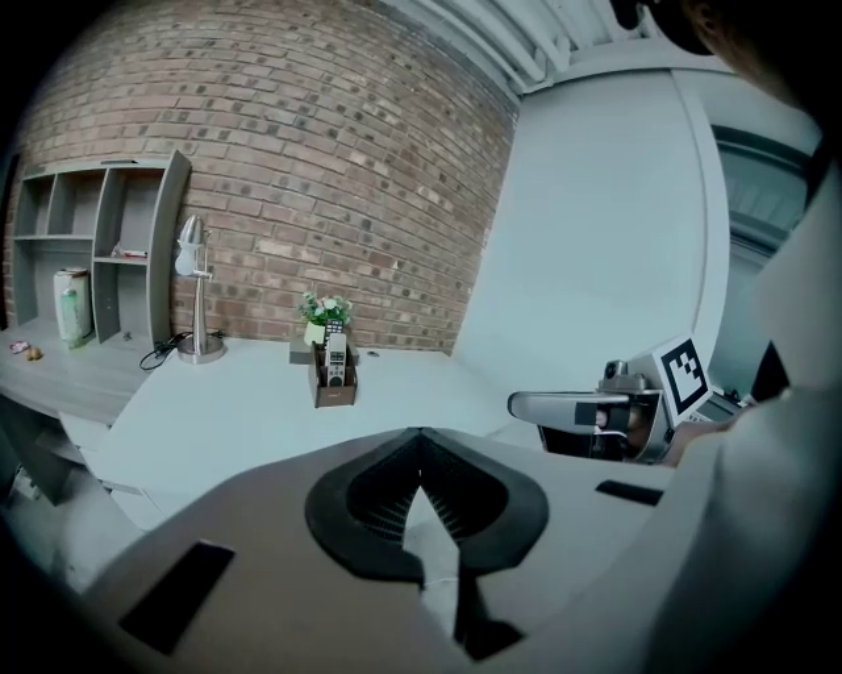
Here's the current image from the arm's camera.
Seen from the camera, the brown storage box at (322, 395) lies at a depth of 17.4 in.
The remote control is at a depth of 18.6 in.
